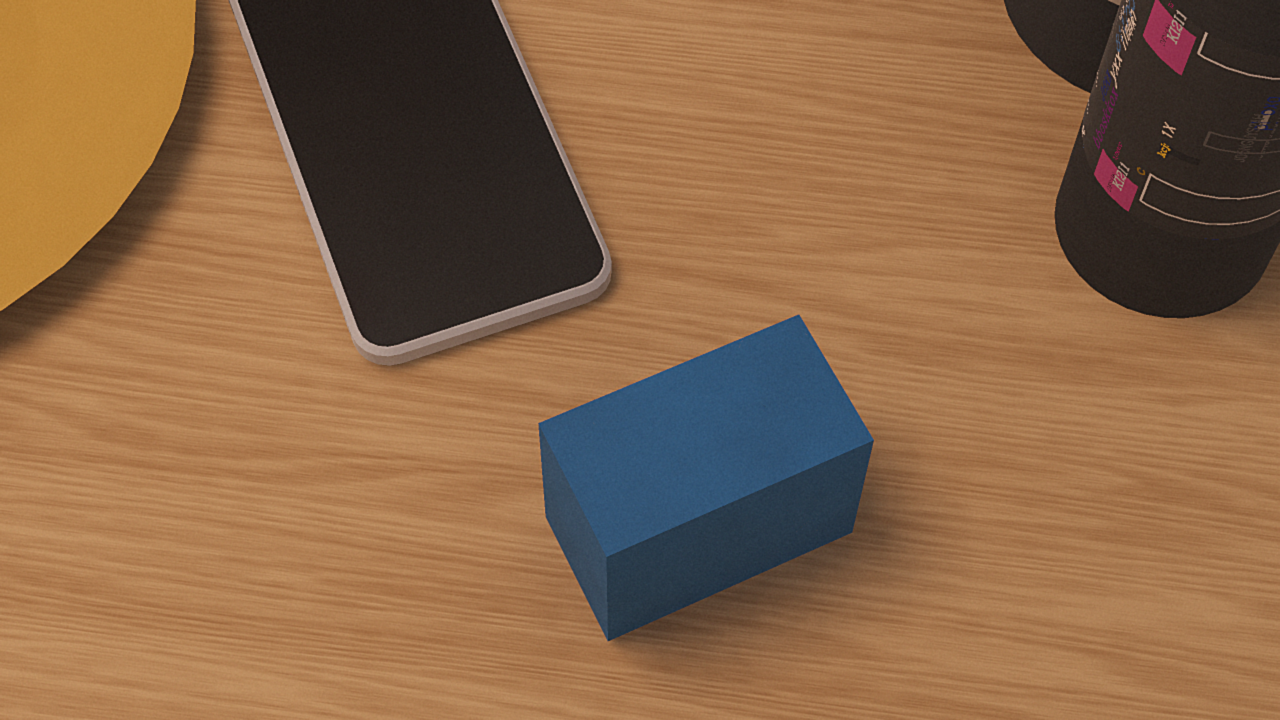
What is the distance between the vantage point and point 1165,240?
531 mm

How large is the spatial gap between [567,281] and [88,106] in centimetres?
14.5

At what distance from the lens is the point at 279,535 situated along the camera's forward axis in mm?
529

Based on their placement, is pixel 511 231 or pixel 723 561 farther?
pixel 511 231

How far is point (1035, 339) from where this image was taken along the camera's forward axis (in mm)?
559

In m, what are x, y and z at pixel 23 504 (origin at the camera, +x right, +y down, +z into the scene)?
(-0.157, 0.037, 0.533)

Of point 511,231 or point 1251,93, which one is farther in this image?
point 511,231

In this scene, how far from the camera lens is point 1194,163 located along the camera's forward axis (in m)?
0.50

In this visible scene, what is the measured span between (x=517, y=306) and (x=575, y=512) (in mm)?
85

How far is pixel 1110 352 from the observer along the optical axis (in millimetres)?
557

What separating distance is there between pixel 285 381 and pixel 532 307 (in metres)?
0.07

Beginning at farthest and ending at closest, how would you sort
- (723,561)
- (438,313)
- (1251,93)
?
1. (438,313)
2. (723,561)
3. (1251,93)

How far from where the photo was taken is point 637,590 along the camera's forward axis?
1.628 ft

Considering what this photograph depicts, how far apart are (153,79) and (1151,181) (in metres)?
0.27

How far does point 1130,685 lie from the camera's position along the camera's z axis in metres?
0.51

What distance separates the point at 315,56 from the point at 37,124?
0.260 feet

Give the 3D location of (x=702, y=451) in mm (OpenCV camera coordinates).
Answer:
(14, 21, 483)

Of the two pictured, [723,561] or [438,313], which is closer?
[723,561]

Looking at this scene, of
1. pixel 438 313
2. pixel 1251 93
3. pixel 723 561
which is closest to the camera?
pixel 1251 93

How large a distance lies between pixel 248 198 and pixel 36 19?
88 millimetres

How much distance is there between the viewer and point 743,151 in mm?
587

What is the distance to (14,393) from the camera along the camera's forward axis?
54.8 cm

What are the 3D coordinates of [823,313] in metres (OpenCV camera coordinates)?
(0.049, -0.013, 0.562)
